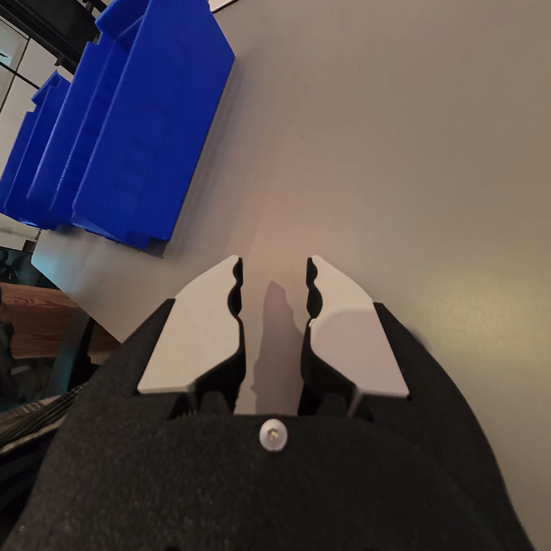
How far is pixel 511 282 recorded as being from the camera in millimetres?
120

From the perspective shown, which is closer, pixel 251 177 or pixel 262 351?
pixel 262 351

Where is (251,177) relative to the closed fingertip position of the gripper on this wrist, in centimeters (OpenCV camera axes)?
(-2.5, -9.3, 9.8)

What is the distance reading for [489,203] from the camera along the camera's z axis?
132mm

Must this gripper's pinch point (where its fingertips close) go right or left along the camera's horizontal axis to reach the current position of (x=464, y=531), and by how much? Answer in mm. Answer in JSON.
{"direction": "right", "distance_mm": 31}

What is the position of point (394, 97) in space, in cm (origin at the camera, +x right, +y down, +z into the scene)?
(9.1, -13.6, 17.6)

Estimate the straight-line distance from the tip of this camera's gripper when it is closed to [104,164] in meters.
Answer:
0.197

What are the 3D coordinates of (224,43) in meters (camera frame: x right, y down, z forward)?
(-0.063, -0.290, 0.288)

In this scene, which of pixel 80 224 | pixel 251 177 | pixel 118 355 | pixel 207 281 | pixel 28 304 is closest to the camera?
pixel 118 355

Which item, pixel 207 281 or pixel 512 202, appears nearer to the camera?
pixel 207 281

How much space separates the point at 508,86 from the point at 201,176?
0.278 m

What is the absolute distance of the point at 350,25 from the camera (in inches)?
8.46

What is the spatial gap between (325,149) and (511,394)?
7.92 inches

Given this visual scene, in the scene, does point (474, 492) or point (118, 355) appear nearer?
point (474, 492)

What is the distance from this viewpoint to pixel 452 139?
0.149 meters

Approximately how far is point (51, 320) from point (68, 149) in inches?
23.96

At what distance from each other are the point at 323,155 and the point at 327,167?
0.013 m

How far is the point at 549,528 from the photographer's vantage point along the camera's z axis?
0.318 ft

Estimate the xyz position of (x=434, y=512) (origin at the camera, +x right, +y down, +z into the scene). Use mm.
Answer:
(27, 41, 40)

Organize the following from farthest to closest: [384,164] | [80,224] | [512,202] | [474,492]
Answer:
[80,224] → [384,164] → [512,202] → [474,492]

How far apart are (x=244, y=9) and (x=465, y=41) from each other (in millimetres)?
319

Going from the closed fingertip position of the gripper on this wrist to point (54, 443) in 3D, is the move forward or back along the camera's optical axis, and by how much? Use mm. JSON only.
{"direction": "back", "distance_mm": 93}

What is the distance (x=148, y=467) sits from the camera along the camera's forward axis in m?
0.044

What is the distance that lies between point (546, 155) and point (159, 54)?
321mm

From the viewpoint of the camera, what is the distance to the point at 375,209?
166 mm

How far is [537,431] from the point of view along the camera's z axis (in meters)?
0.104

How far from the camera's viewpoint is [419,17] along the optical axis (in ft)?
0.590
